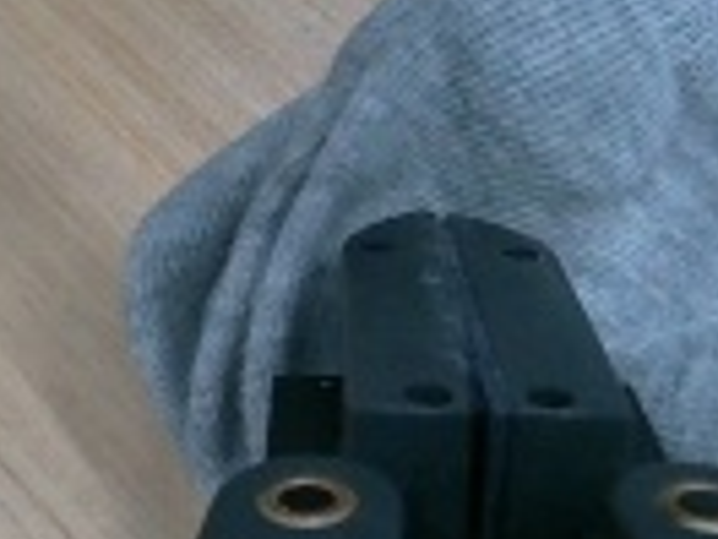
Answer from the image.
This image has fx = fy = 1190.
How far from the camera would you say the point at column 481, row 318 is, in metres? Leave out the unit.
0.084

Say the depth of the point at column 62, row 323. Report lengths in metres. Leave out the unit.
0.129

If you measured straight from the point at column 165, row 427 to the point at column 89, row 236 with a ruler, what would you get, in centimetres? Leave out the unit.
2.8

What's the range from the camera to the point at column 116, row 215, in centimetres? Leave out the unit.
13.7

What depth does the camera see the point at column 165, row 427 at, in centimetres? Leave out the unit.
12.0

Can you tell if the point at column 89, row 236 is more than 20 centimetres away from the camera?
no

